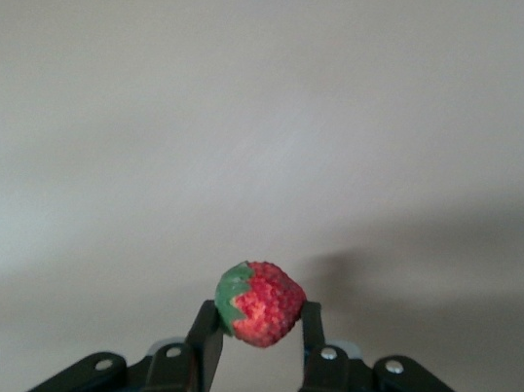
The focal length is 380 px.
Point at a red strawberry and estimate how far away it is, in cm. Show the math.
Position in the image: (258, 302)
Endpoints: (224, 274), (287, 331)
Size in the image = √((287 - 224)² + (331 - 274)²) = 85 px
Real size ≈ 3.5 cm
Distance from the camera = focal length · real size / size in the image = 380 · 3.5 / 85 = 15.6 cm
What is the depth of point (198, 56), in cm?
24.0
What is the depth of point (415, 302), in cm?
21.2
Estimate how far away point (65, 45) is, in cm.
26.2
